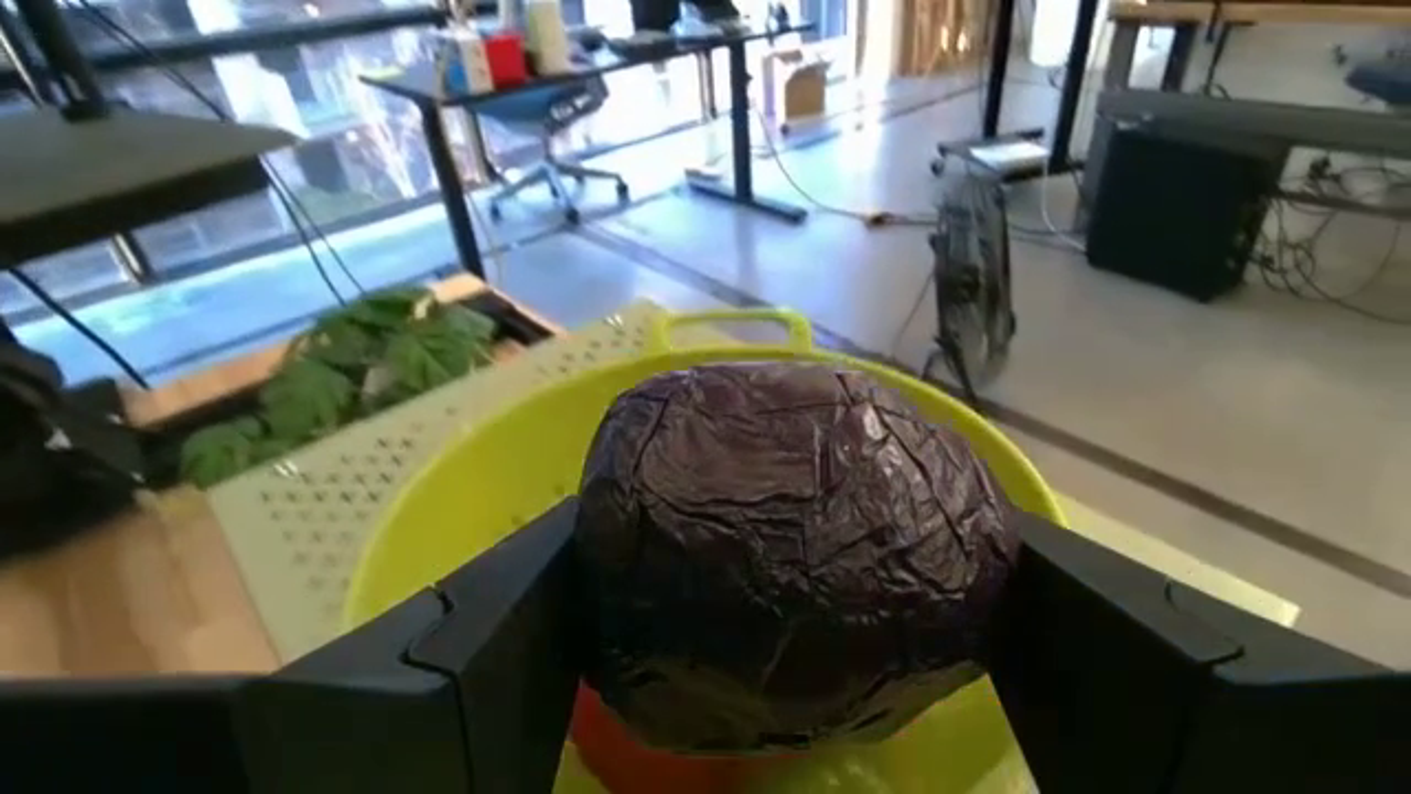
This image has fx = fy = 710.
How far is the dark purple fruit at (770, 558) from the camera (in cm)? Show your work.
True size ~ 5.1 cm
Edge pixels: (583, 558), (1015, 558)
Size in pixels = 1015 - 583 = 432 px
Distance = focal length * true size / size in pixels = 710 * 5.1 / 432 = 8.4 cm
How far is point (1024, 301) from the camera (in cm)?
246.8
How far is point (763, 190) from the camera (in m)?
3.52
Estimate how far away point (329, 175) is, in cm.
334.6
